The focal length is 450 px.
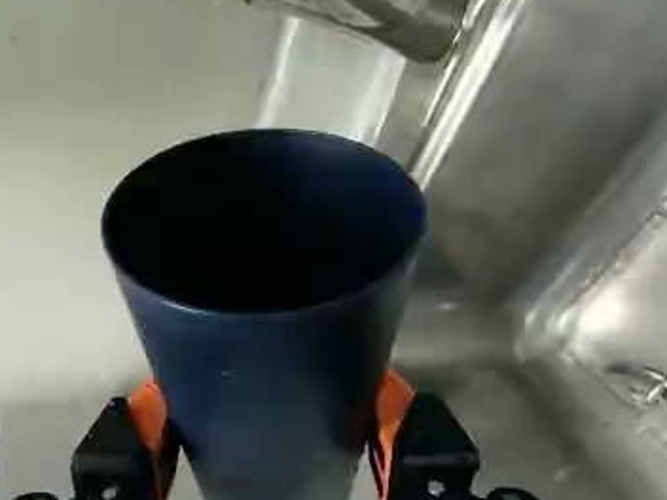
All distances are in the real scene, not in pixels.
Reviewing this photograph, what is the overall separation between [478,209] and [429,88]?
0.111 metres

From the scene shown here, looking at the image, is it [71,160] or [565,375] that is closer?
[71,160]

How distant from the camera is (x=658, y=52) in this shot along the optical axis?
37.2 cm

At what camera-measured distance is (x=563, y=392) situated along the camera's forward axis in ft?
1.503

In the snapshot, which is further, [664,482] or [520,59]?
[664,482]

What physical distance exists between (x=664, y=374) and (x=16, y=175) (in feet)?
1.948

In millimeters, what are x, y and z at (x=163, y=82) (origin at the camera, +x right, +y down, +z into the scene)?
(-150, -147, 398)

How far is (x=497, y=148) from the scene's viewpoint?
38.1cm

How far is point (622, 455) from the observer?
16.27 inches

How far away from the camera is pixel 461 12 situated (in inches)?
13.09

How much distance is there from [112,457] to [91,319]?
1.513ft

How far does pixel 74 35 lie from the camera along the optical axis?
349 millimetres

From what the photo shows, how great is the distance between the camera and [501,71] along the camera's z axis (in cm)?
34.3

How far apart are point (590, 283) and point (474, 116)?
21.7cm

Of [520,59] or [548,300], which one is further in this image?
[548,300]

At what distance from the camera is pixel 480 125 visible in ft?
1.194

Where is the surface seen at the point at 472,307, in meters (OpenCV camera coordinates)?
(0.138, 0.061, 0.477)

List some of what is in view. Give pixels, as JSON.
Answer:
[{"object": "dark blue cup", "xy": [283, 375]}]
